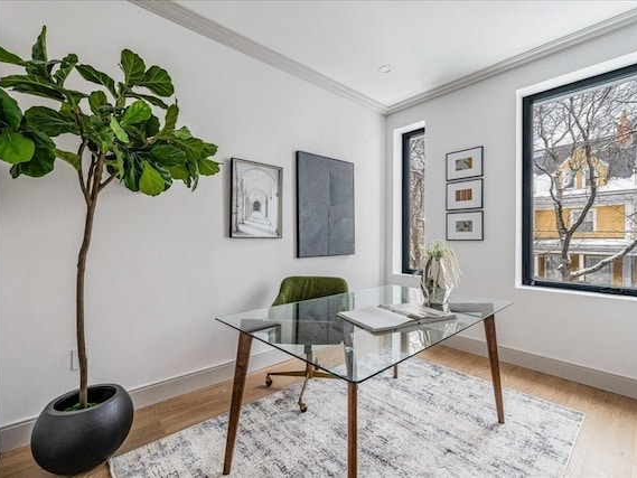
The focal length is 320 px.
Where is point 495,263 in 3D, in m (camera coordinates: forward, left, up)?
(2.93, -1.64, -0.23)

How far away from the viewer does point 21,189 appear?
1.76m

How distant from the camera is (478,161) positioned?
3021 mm

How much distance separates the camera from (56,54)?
1.88 metres

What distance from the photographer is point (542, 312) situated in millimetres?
2646

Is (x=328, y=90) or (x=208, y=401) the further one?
(x=328, y=90)

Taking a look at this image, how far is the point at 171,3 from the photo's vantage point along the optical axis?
216 cm

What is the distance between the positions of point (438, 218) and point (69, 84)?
317 cm

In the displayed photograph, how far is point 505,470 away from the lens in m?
1.54

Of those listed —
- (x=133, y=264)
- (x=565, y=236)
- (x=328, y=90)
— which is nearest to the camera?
(x=133, y=264)

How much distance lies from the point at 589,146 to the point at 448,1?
5.33 feet

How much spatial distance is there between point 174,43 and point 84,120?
1.16m

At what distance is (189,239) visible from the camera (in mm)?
2343

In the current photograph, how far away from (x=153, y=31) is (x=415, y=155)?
2.87m

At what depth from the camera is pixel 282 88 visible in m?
2.87

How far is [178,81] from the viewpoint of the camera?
7.52 ft

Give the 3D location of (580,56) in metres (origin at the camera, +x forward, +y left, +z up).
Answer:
(2.45, -2.04, 1.42)

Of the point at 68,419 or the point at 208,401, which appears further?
the point at 208,401

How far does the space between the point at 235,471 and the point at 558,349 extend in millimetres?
2553

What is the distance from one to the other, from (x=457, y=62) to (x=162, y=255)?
2915 mm

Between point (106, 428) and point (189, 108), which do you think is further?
point (189, 108)

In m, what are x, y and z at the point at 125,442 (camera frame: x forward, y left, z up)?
(1.81, 1.07, -1.13)

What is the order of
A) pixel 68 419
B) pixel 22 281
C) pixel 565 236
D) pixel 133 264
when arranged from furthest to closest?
1. pixel 565 236
2. pixel 133 264
3. pixel 22 281
4. pixel 68 419
